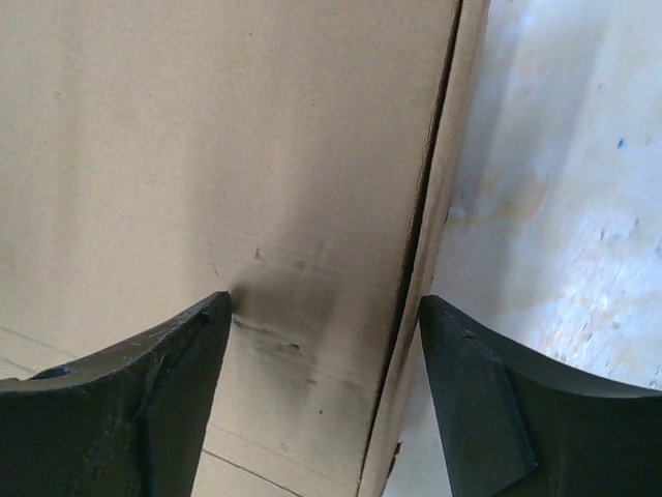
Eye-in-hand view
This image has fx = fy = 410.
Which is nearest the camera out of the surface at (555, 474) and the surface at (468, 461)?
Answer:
The surface at (555, 474) is the nearer one.
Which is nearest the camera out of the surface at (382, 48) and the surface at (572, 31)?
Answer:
The surface at (382, 48) is the nearer one.
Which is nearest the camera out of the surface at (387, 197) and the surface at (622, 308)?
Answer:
The surface at (387, 197) is the nearer one.
